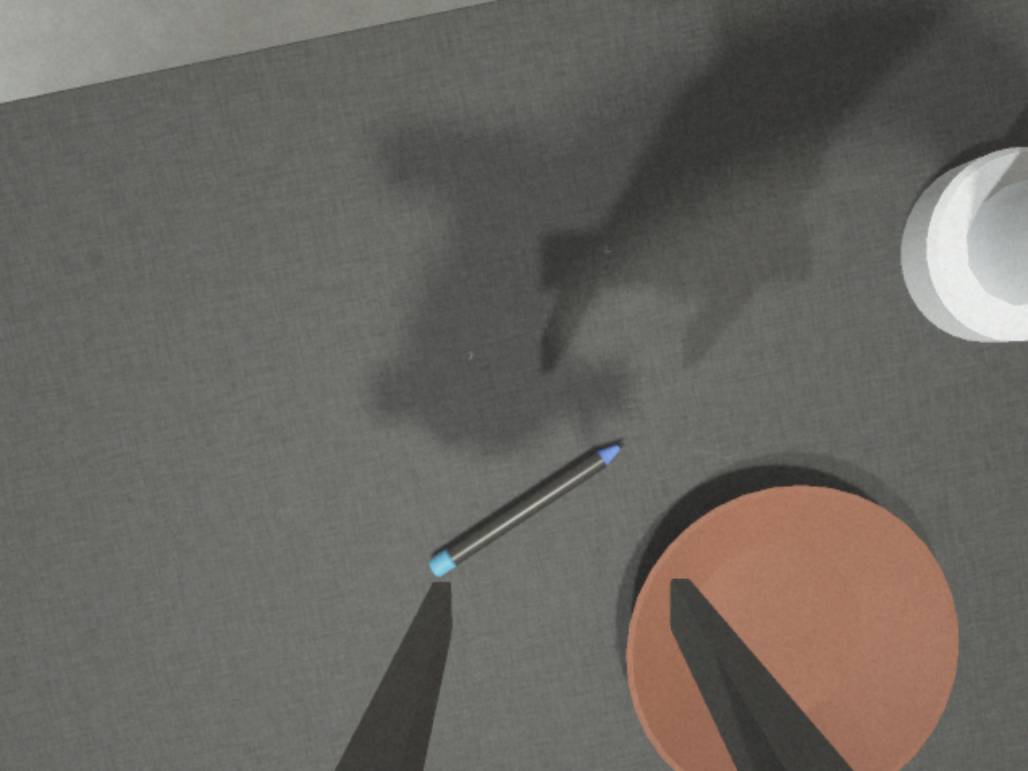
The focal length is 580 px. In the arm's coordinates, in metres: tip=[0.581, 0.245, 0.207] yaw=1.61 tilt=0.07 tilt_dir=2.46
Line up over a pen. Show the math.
Pen: at (522, 509)
Where the gripper would land: (531, 493)
Gap right in the picture ~ -0.004 m
Gap up in the picture ~ -0.007 m
Picture right, in the arm's axes = (cos(yaw), sin(yaw)) = (cos(1.61), sin(1.61)) = (-0.039, 0.999)
Picture up, in the arm's axes = (-sin(yaw), cos(yaw)) = (-0.999, -0.039)
Move = gap right * picture right + gap up * picture up = -0.004 * (-0.039, 0.999) + (-0.007) * (-0.999, -0.039) = (0.007, -0.004) m
New position = tip + move = (0.581, 0.245) + (0.007, -0.004) = (0.588, 0.241) m
Length of the move = sqrt(0.007**2 + (-0.004)**2) = 0.008 m
Lined up before the move (within 0.02 m)? 0.008 < 0.02, so yes
